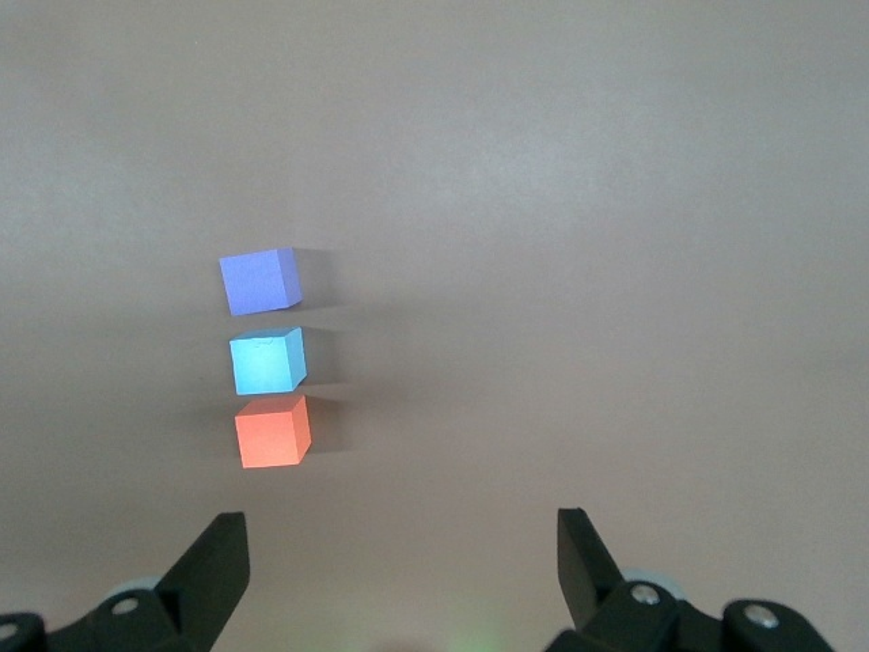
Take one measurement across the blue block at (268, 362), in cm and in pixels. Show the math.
Physical size ~ 6.6 cm
Edge pixels: (264, 331), (272, 393)
Size in the image = sqrt((272 - 264)**2 + (393 - 331)**2) = 63 px
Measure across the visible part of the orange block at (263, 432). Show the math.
Physical size ~ 7.6 cm
Edge pixels: (238, 435), (308, 427)
Size in the image = sqrt((308 - 238)**2 + (435 - 427)**2) = 70 px
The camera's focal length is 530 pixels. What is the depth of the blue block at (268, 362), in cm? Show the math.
Distance from the camera = focal length * physical size / size in the image = 530 * 6.6 / 63 = 55.5 cm
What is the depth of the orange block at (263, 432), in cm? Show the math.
Distance from the camera = focal length * physical size / size in the image = 530 * 7.6 / 70 = 57.5 cm
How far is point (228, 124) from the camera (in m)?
0.565
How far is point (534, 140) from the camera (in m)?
0.569
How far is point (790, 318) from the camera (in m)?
0.607
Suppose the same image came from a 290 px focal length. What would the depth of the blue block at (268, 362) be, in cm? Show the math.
Distance from the camera = focal length * physical size / size in the image = 290 * 6.6 / 63 = 30.4 cm
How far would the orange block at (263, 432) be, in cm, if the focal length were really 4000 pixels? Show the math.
Distance from the camera = focal length * physical size / size in the image = 4000 * 7.6 / 70 = 434.3 cm
